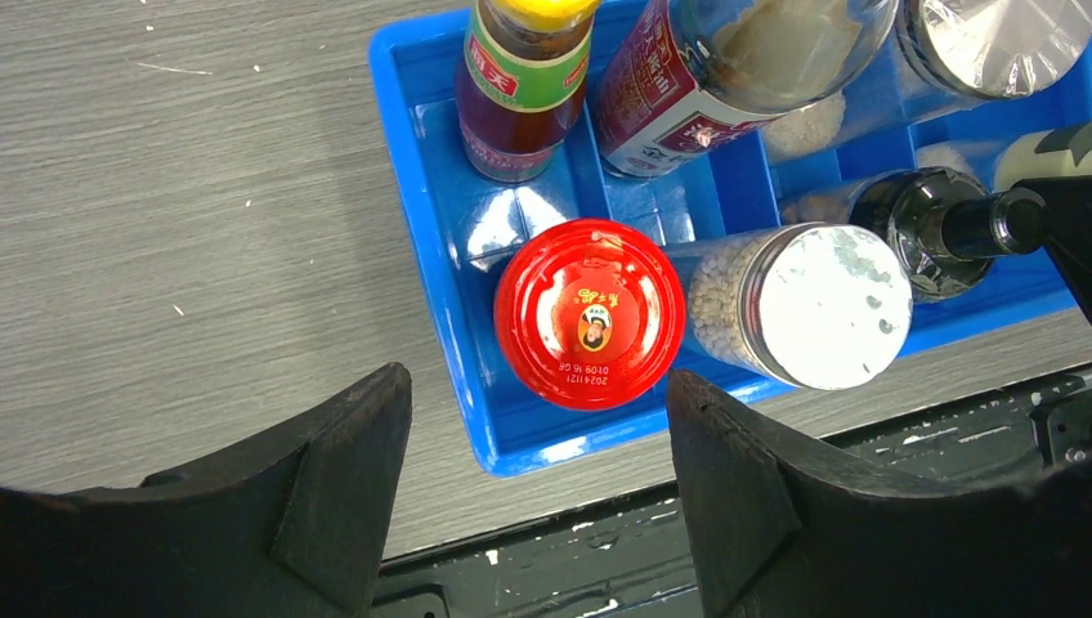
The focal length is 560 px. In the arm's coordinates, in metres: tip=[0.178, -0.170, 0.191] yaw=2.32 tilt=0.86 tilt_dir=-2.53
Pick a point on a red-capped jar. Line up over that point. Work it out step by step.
Red-capped jar: pixel (589, 308)
Spot straight below the gripper: (519, 362)
Gap right in the picture ≈ 0.023 m
Gap up in the picture ≈ 0.019 m
Picture right, in the arm's axes = (cos(yaw), sin(yaw)) = (cos(2.32), sin(2.32)) = (-0.681, 0.732)
Picture up, in the arm's axes = (-sin(yaw), cos(yaw)) = (-0.732, -0.681)
Move = gap right × picture right + gap up × picture up = 0.023 × (-0.681, 0.732) + 0.019 × (-0.732, -0.681) = (-0.030, 0.004) m
Target = tip + move = (0.178, -0.170) + (-0.030, 0.004) = (0.148, -0.166) m
Length of the move = √((-0.030)² + 0.004²) = 0.030 m
Lined up to begin with (within 0.02 m)? 0.030 ≥ 0.02, so no
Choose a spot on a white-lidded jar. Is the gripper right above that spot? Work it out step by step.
White-lidded jar: pixel (797, 289)
Spot straight below the gripper: (519, 362)
Gap right in the picture ≈ 0.090 m
Gap up in the picture ≈ 0.025 m
Picture right, in the arm's axes = (cos(yaw), sin(yaw)) = (cos(2.32), sin(2.32)) = (-0.681, 0.732)
Picture up, in the arm's axes = (-sin(yaw), cos(yaw)) = (-0.732, -0.681)
Move = gap right × picture right + gap up × picture up = 0.090 × (-0.681, 0.732) + 0.025 × (-0.732, -0.681) = (-0.080, 0.049) m
Target = tip + move = (0.178, -0.170) + (-0.080, 0.049) = (0.098, -0.121) m
Length of the move = √((-0.080)² + 0.049²) = 0.094 m
Lined up (within 0.02 m)? 0.094 ≥ 0.02, so no
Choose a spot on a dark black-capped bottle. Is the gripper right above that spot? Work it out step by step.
Dark black-capped bottle: pixel (949, 225)
Spot straight below the gripper: (519, 362)
Gap right in the picture ≈ 0.172 m
Gap up in the picture ≈ 0.052 m
Picture right, in the arm's axes = (cos(yaw), sin(yaw)) = (cos(2.32), sin(2.32)) = (-0.681, 0.732)
Picture up, in the arm's axes = (-sin(yaw), cos(yaw)) = (-0.732, -0.681)
Move = gap right × picture right + gap up × picture up = 0.172 × (-0.681, 0.732) + 0.052 × (-0.732, -0.681) = (-0.155, 0.090) m
Target = tip + move = (0.178, -0.170) + (-0.155, 0.090) = (0.023, -0.080) m
Length of the move = √((-0.155)² + 0.090²) = 0.179 m
Lined up (within 0.02 m)? 0.179 ≥ 0.02, so no
